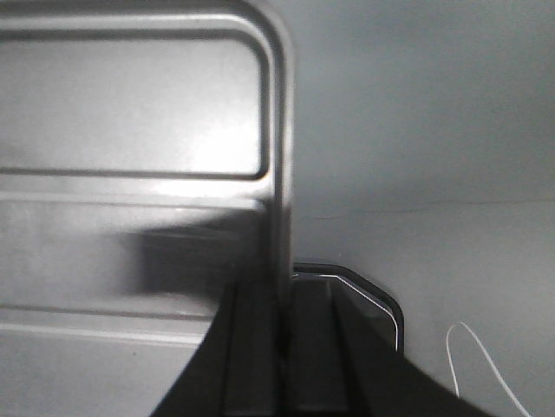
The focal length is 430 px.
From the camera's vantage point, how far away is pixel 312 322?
3.80 inches

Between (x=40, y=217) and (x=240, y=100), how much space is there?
0.08m

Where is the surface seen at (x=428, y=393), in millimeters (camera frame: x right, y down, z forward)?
(24, 32, 68)

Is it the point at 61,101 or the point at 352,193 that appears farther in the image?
the point at 352,193

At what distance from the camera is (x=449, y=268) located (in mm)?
996

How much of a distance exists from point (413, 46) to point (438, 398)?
3.220 ft

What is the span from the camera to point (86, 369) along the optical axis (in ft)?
0.50

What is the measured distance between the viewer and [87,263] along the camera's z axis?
144 millimetres

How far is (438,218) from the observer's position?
93.7cm

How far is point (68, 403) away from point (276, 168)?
11.7 centimetres

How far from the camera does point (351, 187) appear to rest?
3.049ft

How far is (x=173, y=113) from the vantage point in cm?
12.9

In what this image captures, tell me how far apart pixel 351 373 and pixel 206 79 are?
8.8cm

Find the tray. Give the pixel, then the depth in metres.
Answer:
[131,114], 0.130 metres

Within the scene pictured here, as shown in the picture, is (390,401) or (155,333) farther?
(155,333)

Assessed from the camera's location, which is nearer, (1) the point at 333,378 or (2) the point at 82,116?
(1) the point at 333,378

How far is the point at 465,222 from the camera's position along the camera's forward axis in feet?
3.27

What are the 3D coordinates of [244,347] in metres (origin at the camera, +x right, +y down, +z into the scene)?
(-0.007, 0.031, 0.086)
